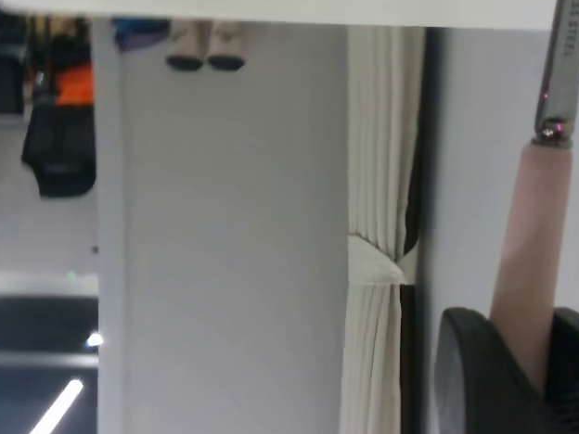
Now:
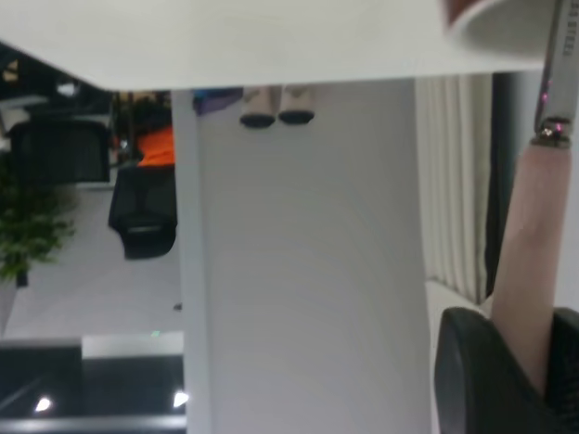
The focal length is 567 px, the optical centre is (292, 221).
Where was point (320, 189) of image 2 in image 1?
[248, 139]
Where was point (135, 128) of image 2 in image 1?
[52, 62]
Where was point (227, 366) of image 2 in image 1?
[145, 314]
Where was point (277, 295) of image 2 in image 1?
[199, 244]
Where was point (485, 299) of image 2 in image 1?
[404, 256]
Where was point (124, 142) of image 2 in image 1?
[40, 76]
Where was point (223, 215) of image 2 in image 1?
[145, 160]
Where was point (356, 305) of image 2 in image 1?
[278, 257]
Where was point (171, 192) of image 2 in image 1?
[91, 131]
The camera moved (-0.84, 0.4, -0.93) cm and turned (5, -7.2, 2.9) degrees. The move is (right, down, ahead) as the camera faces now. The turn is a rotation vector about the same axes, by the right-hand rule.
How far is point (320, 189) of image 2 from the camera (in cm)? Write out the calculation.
Match in image 1: (248, 139)
Lens distortion: small
With the camera's turn undone = (248, 139) rotated by (-5, 7.2, -2.9) degrees = (317, 190)
Parallax in x = 317 - 320 = -3 px, too small to triangulate
Depth ≈ 142.5 cm
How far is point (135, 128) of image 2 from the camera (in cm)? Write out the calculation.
Match in image 1: (52, 62)
Lens distortion: small
With the camera's turn undone = (52, 62) rotated by (-5, 7.2, -2.9) degrees = (130, 130)
Parallax in x = 130 - 135 = -5 px, too small to triangulate
Depth ≈ 283.7 cm
